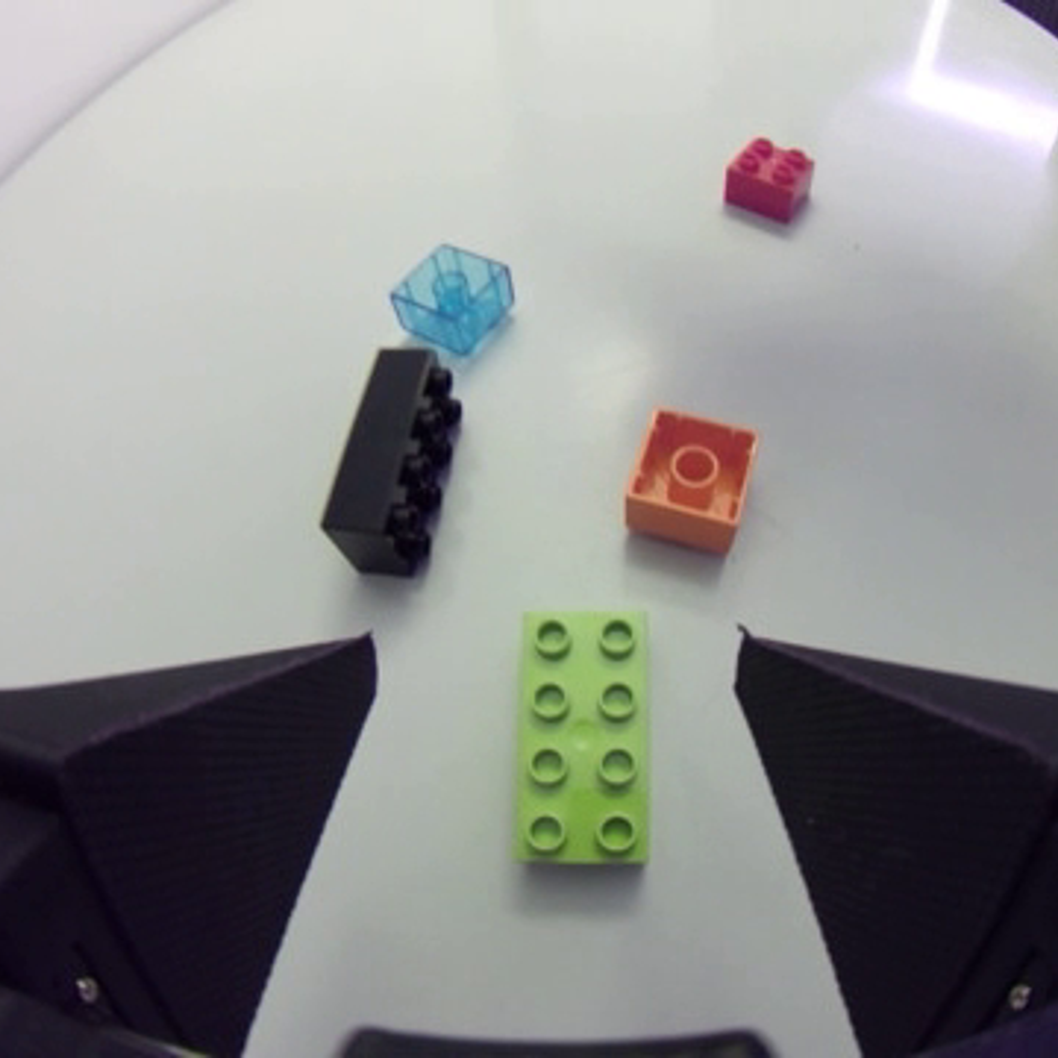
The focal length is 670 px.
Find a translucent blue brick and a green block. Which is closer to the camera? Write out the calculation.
Translucent blue brick: pixel (454, 295), depth ≈ 23.2 cm
Green block: pixel (586, 648), depth ≈ 16.1 cm
Compare the depths: 16.1 < 23.2
Answer: green block
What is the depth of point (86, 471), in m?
0.231
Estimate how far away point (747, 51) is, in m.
0.359
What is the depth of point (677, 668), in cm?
17.4
